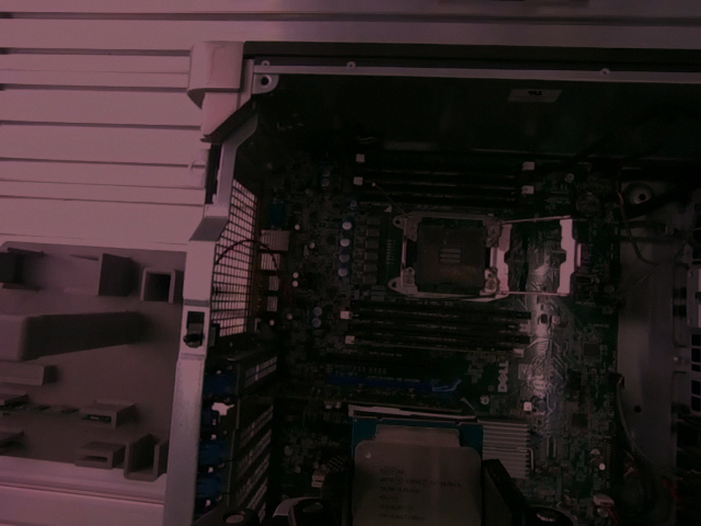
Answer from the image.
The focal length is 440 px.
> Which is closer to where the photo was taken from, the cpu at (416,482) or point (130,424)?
cpu at (416,482)
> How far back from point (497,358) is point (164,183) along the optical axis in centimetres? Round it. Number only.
6
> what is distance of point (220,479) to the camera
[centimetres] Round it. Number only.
25
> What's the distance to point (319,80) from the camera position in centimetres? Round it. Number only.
25
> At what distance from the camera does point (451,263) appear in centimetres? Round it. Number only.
36
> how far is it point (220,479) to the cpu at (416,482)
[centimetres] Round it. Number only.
16
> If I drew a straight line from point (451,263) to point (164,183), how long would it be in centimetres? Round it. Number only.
28
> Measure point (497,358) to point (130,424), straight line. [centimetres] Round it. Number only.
33
